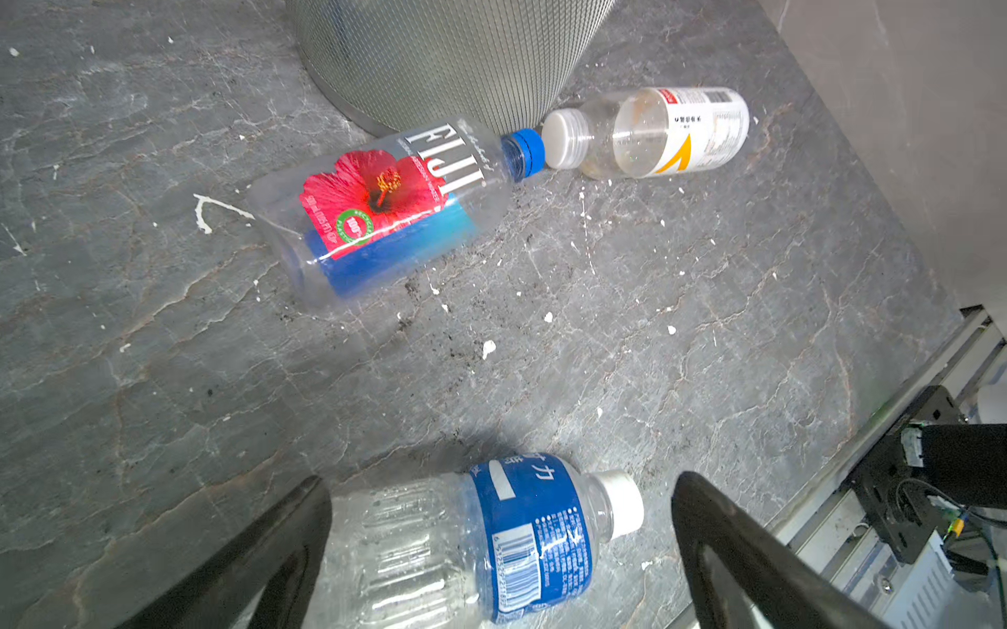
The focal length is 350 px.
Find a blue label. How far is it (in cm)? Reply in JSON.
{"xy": [533, 516], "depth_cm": 15.6}
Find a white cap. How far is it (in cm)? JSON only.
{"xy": [617, 481], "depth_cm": 19.2}
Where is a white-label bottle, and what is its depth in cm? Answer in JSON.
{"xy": [652, 132], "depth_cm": 27.5}
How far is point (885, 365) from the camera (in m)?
0.373
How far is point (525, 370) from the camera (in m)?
0.241
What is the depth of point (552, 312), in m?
0.261
